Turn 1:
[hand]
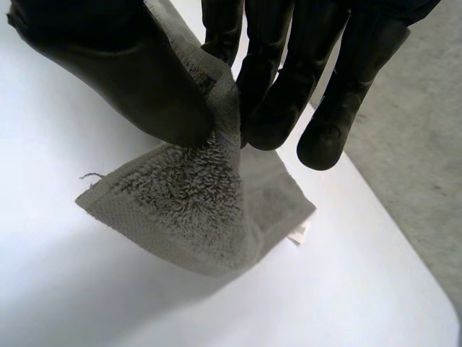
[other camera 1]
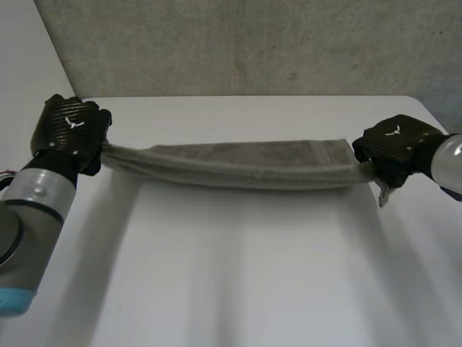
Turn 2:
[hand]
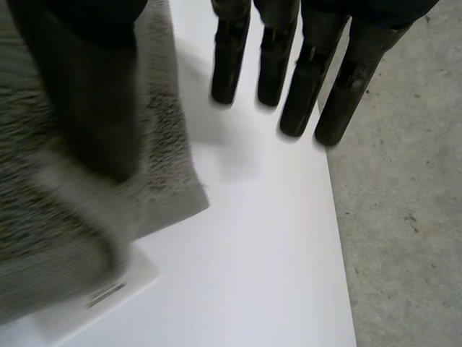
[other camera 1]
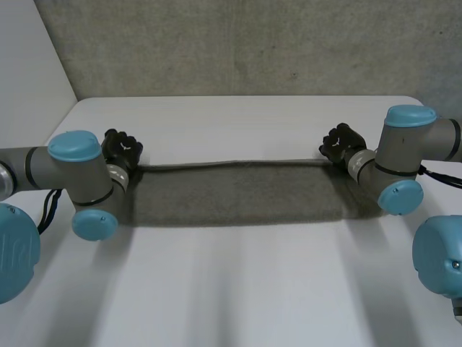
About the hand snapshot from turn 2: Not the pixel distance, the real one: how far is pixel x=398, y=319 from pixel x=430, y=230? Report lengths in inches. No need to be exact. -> 6 inches
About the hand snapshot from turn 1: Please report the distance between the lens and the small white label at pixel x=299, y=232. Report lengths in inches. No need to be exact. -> Looks like 16 inches.
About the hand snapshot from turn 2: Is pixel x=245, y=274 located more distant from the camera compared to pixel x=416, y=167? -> No.
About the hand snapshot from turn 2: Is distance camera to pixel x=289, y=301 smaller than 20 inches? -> Yes.
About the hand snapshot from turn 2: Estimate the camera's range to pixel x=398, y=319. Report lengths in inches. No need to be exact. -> About 17 inches.
